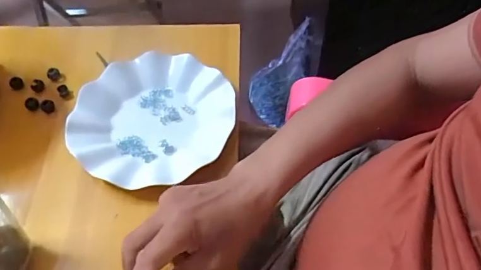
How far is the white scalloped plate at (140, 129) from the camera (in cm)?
47.9
